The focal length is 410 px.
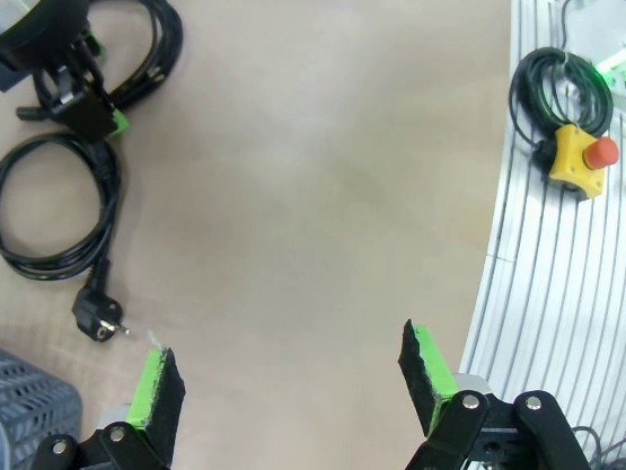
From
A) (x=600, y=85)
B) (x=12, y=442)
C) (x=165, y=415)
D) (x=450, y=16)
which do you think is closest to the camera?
(x=165, y=415)

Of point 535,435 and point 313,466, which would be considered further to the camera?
point 313,466

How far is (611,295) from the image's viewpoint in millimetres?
484

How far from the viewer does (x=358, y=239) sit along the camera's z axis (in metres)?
0.332

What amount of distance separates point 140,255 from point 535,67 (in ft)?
1.807

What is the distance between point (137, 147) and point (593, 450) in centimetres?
71.5

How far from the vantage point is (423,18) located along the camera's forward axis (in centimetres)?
36.3

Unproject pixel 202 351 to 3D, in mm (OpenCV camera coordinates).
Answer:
(-89, 94, 315)

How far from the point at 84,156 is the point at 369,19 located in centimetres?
29.4

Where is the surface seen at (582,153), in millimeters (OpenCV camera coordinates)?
(352, -107, 447)

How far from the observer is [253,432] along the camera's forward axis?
308 millimetres

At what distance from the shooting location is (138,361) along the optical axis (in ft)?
1.020

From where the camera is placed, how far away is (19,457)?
0.194 metres

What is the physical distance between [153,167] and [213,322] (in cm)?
14.3

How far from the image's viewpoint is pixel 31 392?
0.248 meters

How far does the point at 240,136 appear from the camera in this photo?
1.111 feet

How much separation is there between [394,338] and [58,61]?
0.330m

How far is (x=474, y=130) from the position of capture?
0.350 meters

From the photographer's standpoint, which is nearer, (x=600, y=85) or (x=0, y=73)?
(x=0, y=73)

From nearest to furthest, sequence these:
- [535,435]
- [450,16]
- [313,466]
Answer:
[535,435] → [313,466] → [450,16]

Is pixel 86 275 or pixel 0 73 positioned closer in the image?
pixel 0 73

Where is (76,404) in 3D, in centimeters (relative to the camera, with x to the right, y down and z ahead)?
(-20.7, 14.8, 29.5)

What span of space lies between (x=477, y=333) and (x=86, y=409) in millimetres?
441
